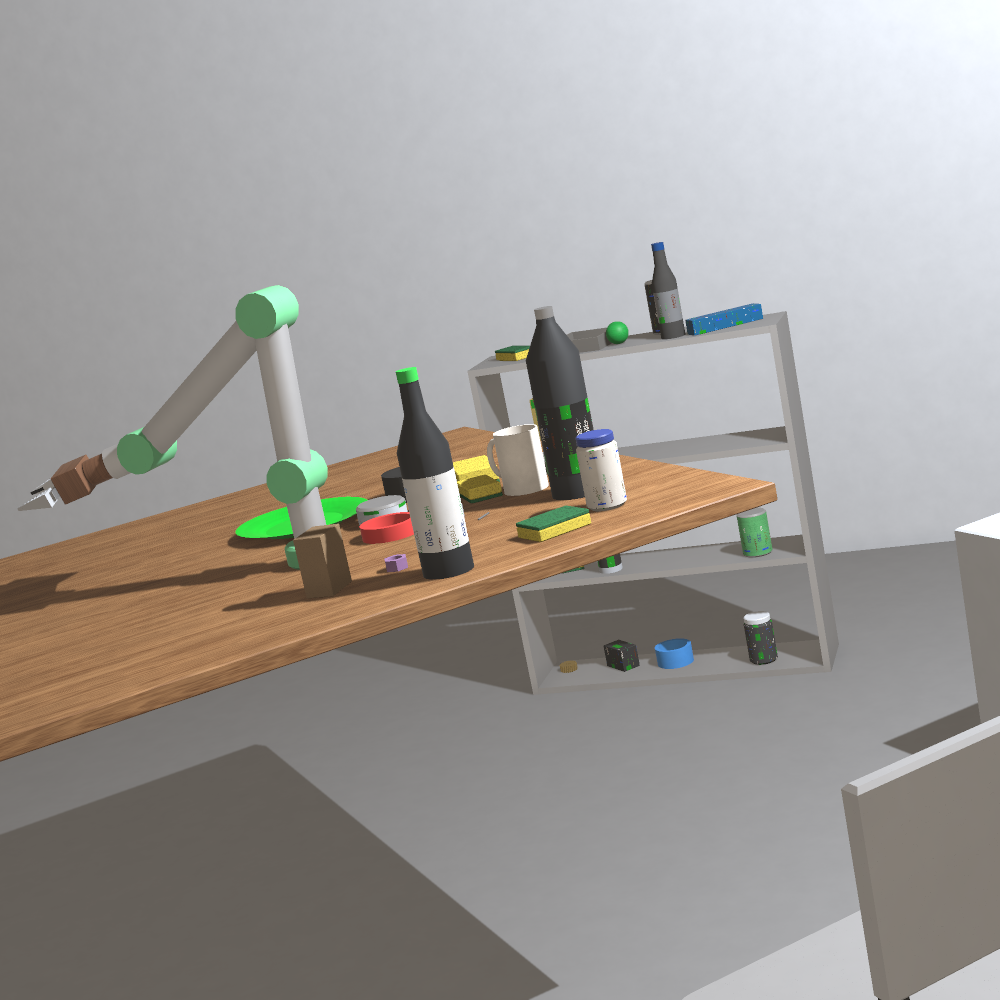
Query: Could you tell me how far apart the sponge at (479, 488) and pixel (513, 225) really are? Measure in m. Roughly is fine.
Result: 2.4 m
Query: closest to cam between the box at (322, 561) and the sponge at (479, 488)?
Result: the box
Query: How far away does the bottle at (558, 402) sit from the point where this was shot? Measure in m. Roughly is fine.
Result: 2.6 m
